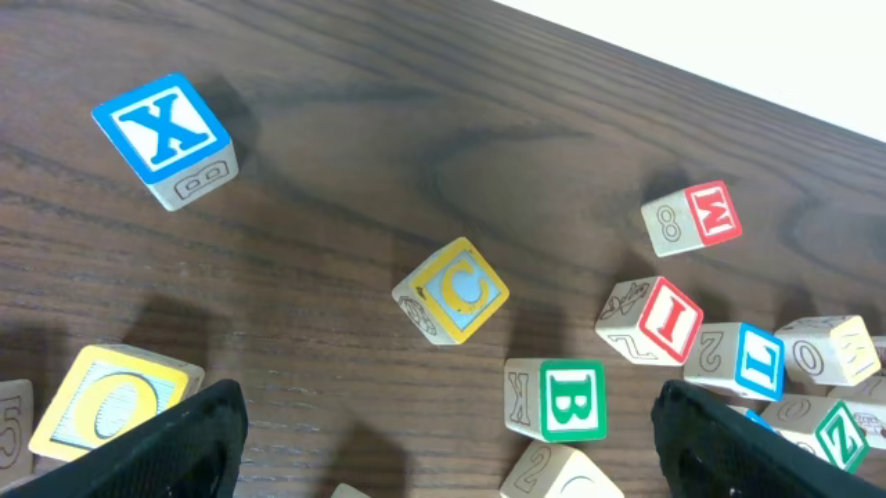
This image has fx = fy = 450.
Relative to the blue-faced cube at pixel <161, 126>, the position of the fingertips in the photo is lower.
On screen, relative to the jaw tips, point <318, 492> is lower.
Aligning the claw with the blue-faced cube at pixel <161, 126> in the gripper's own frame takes 9 centimetres left and 4 centimetres up.
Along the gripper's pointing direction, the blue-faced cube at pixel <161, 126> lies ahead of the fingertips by 8 centimetres.
